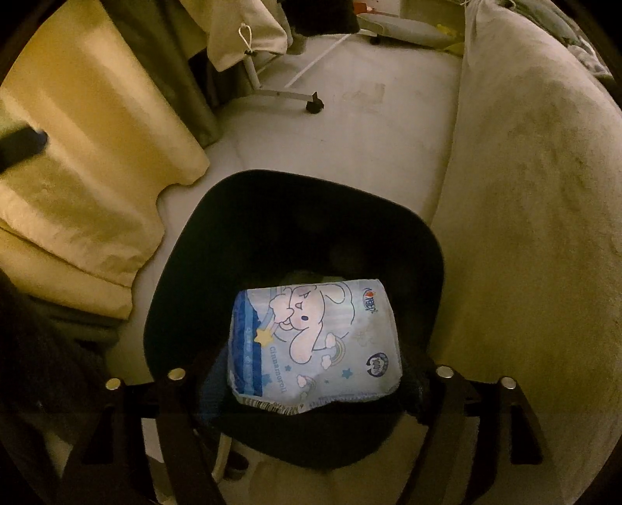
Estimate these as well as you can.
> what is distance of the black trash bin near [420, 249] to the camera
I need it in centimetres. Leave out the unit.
18.1
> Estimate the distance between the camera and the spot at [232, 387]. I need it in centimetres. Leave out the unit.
8.3
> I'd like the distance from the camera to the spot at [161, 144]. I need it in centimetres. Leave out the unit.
40.2
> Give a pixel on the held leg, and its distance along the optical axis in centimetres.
no held leg in view
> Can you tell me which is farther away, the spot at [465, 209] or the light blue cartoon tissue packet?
spot at [465, 209]
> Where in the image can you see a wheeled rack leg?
[288, 95]
